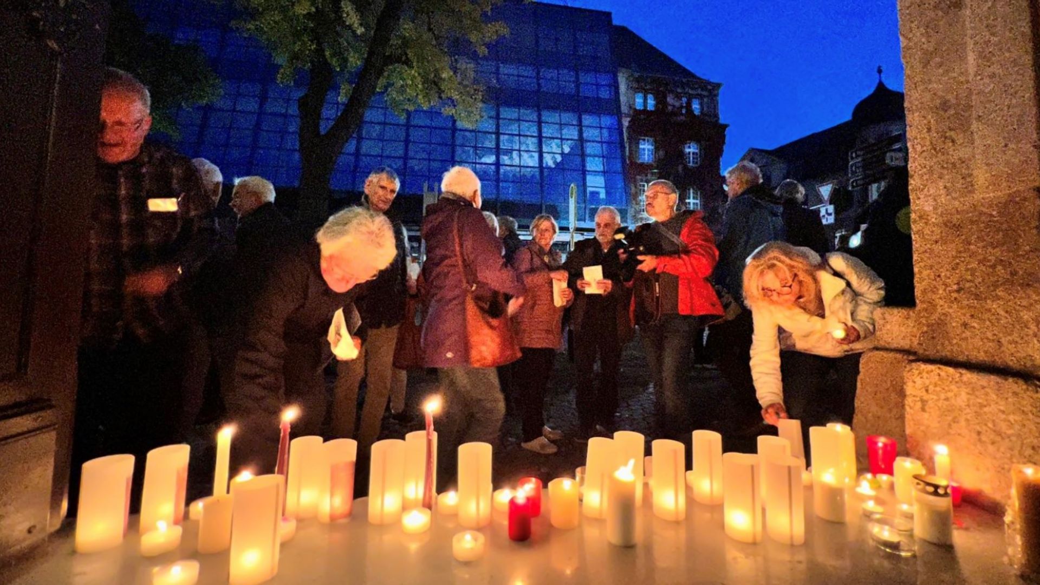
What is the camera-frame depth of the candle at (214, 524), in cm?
155.5
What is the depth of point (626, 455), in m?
1.93
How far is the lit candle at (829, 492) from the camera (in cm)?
179.8
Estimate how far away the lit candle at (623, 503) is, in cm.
160.4
